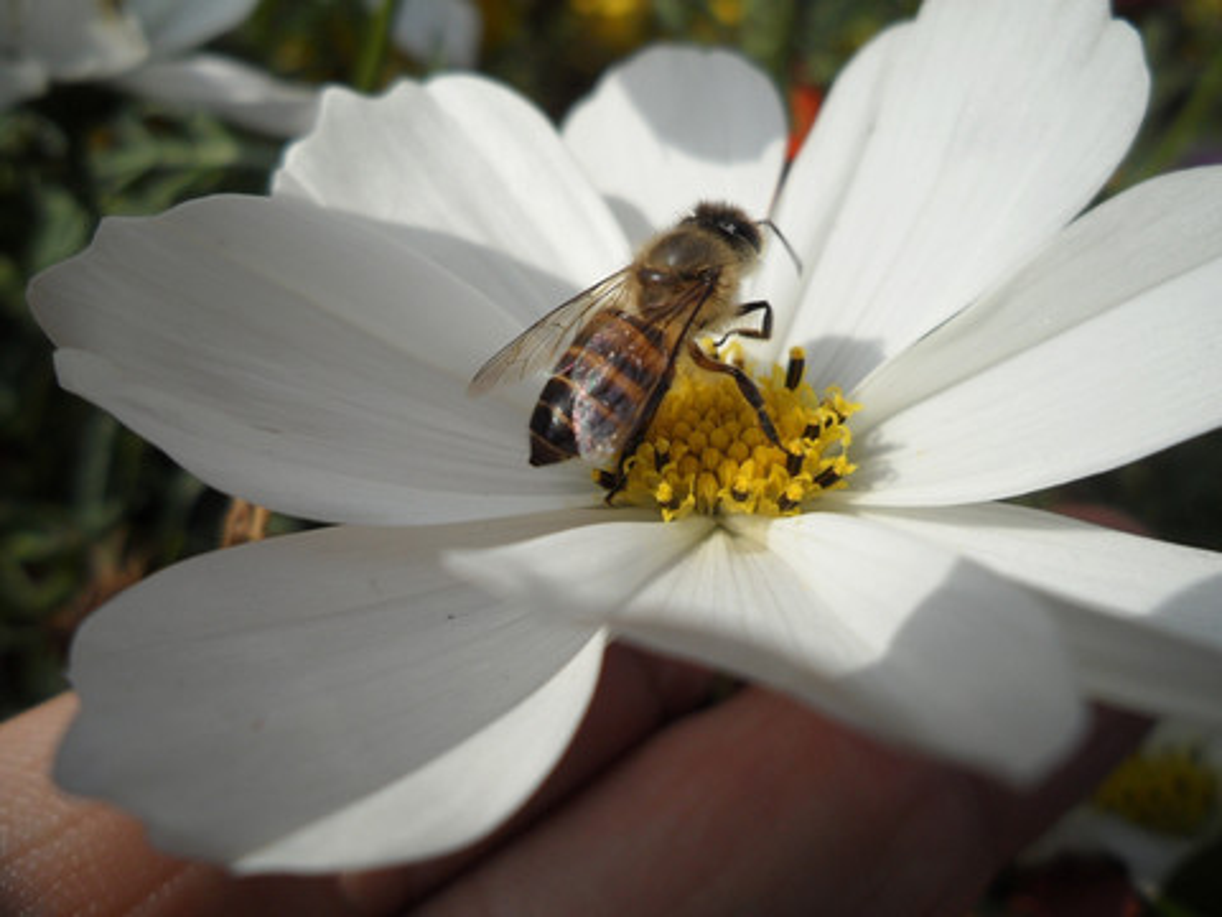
how far between the flower disc floret at 737,447 and the honeybee at 637,340
Answer in cm. Answer in JSON.
Answer:
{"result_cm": 0.7}
